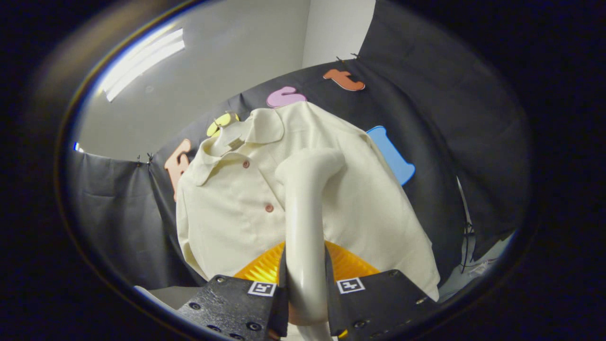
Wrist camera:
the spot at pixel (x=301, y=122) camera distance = 11.8in
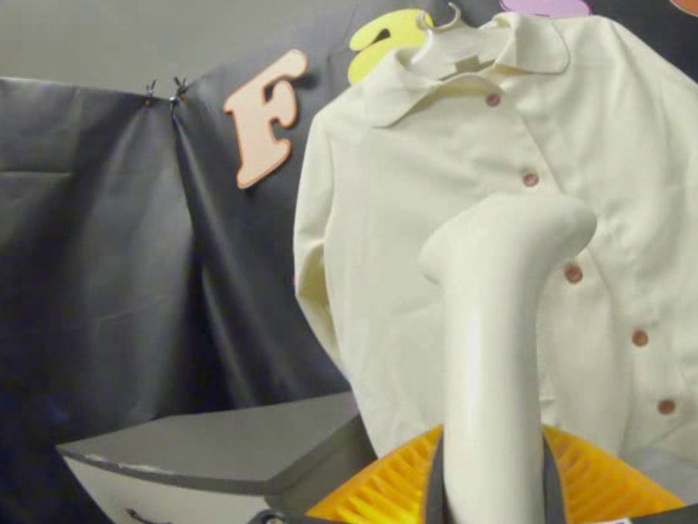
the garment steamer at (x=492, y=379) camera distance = 4.4in
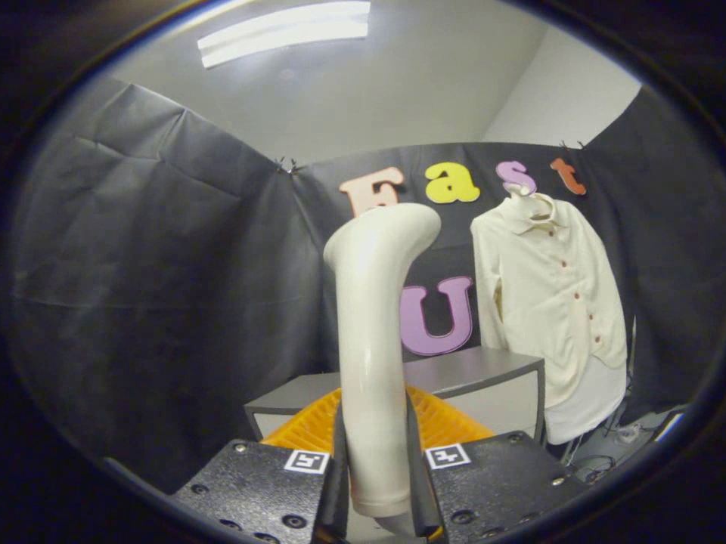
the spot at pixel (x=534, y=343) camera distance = 16.6in
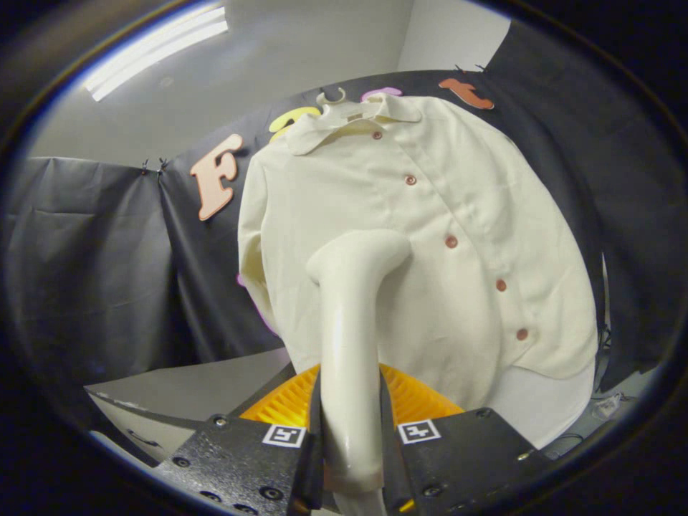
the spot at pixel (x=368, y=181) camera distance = 11.1in
